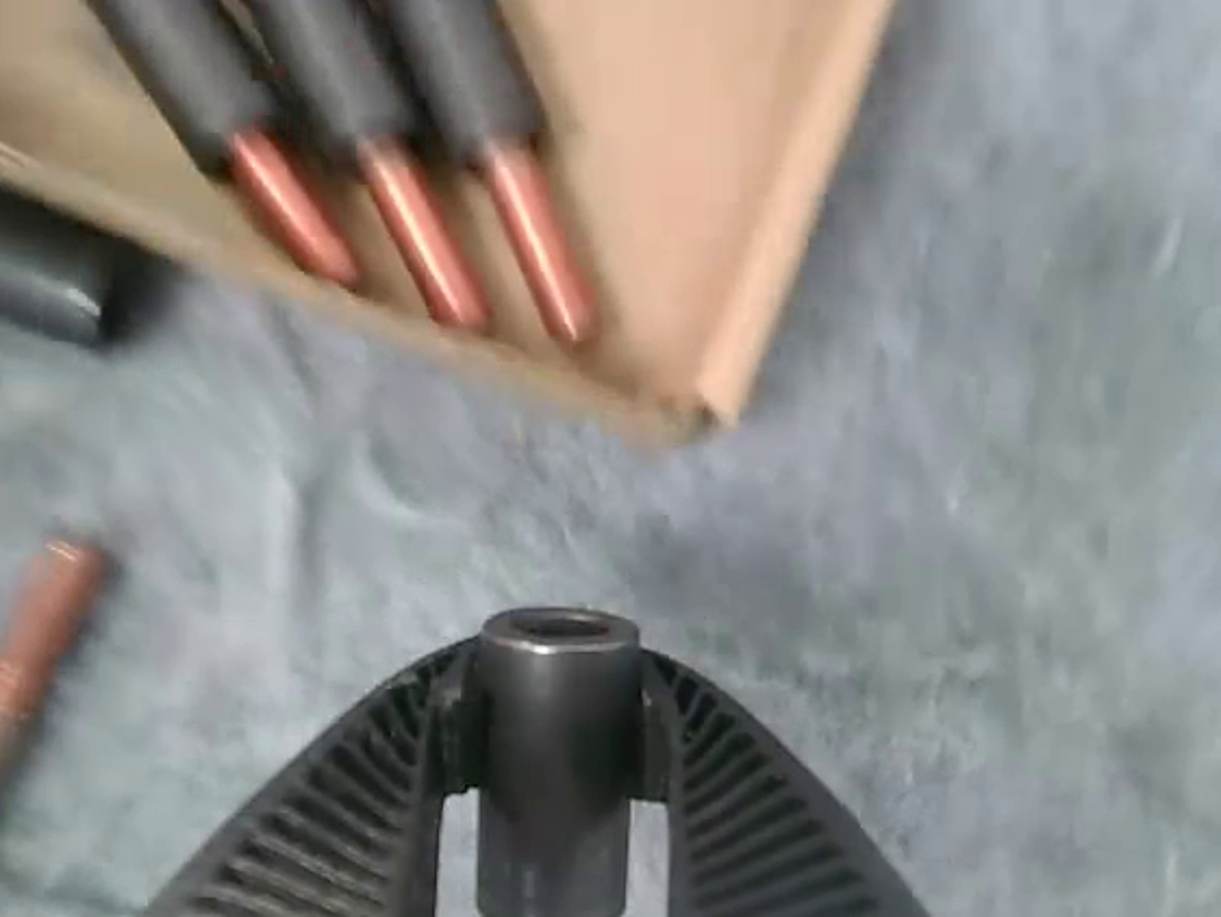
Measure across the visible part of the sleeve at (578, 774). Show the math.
Real size ~ 2.1 cm
Endpoints: (466, 769), (644, 778)
Size in pixels = sqrt((644 - 466)**2 + (778 - 769)**2) = 178 px
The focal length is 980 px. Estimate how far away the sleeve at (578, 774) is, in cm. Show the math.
Depth = focal length * real size / size in pixels = 980 * 2.1 / 178 = 11.6 cm
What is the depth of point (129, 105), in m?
0.156
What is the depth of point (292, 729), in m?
0.151
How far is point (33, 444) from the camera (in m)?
0.152
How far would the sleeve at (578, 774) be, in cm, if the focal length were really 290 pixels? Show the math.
Depth = focal length * real size / size in pixels = 290 * 2.1 / 178 = 3.4 cm
